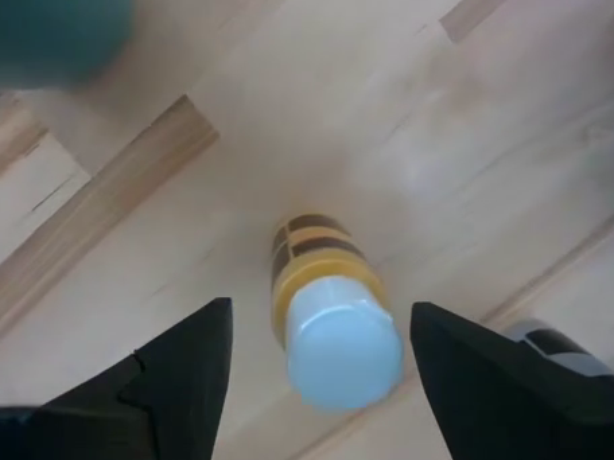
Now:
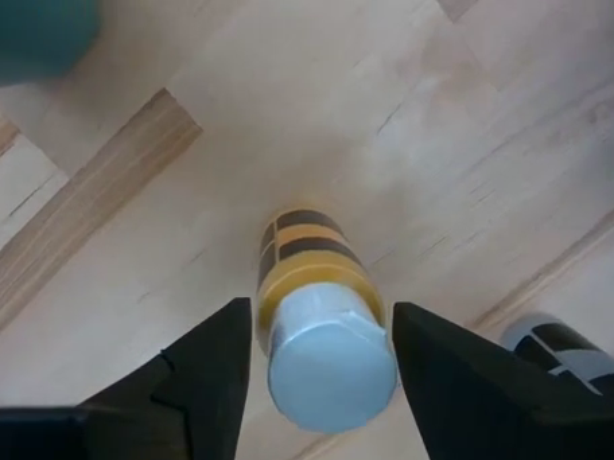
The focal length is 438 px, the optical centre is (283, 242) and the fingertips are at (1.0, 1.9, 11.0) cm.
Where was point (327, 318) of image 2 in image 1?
[340, 304]
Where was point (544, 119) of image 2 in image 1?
[539, 135]
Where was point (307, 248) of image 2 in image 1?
[319, 246]
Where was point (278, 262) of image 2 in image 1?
[292, 259]
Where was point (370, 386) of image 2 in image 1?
[379, 363]
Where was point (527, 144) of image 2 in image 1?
[523, 158]
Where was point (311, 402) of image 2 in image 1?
[325, 378]
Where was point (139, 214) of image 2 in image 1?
[155, 212]
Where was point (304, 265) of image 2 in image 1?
[318, 261]
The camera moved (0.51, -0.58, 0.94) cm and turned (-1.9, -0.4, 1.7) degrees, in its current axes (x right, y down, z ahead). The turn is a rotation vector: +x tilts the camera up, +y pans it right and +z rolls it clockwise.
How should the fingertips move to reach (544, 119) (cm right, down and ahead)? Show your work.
Match in image 1: (539, 135)
Lens distortion: small
Without the rotation = (539, 135) rotated by (1.9, 0.4, -1.7) degrees = (542, 111)
Disparity in y = 111 − 119 = -8 px, too small to triangulate
Depth ≈ 17.4 cm
Right of the camera ≈ 10.5 cm
Down from the camera ≈ -5.0 cm
Offset = (right, down, depth) − fingertips = (10.5, -5.0, 17.4) − (1.0, 1.9, 11.0) = (9.5, -6.9, 6.4) cm
If I closed now, would that point be between the fingertips? no
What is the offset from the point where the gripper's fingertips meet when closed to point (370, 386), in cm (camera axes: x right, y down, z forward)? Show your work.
Match in image 1: (379, 363)
Lens distortion: small
Without the rotation = (379, 363) rotated by (1.9, 0.4, -1.7) degrees = (385, 345)
Disparity in y = 345 − 386 = -41 px
Pixels from centre = 345 − 242 = 103 px
Depth = (focal length × move down − pixels from centre × move ahead) ÷ disparity = (438 × (-0.58) − 103 × 0.94) ÷ (-41) = (-254.04 − 96.82) ÷ (-41) = -350.86 ÷ (-41) = 8.6 cm
Right of the camera = (x − centre x) × depth ÷ focal length = (370 − 283) × 8.6 ÷ 438 = 1.7 cm
Down from the camera = (y − centre y) × depth ÷ focal length = (386 − 242) × 8.6 ÷ 438 = 2.8 cm
Offset = (right, down, depth) − fingertips = (1.7, 2.8, 8.6) − (1.0, 1.9, 11.0) = (0.7, 0.9, -2.4) cm
If I closed now, would that point be between the fingertips? maybe
